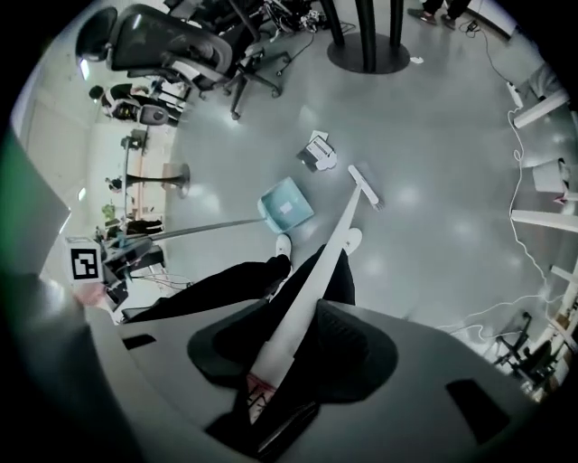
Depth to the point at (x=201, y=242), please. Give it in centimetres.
around 146.0 centimetres
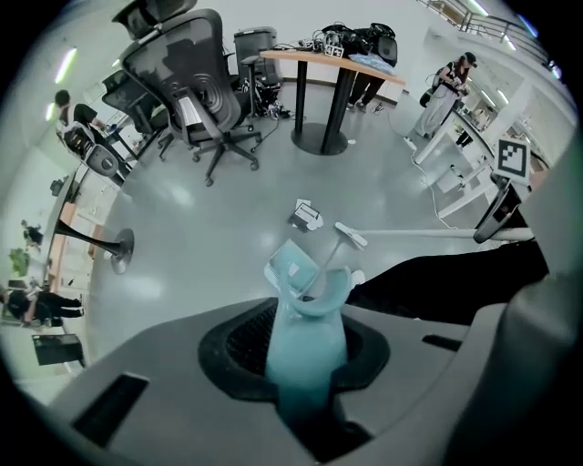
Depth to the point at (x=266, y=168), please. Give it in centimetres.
around 109.2 centimetres
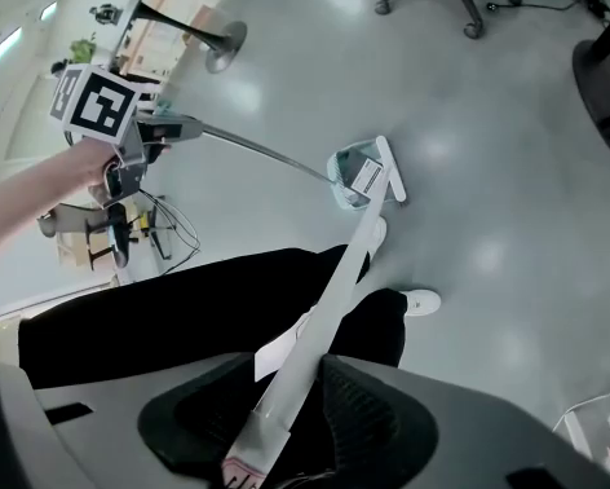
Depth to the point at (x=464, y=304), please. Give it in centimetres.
around 64.6 centimetres
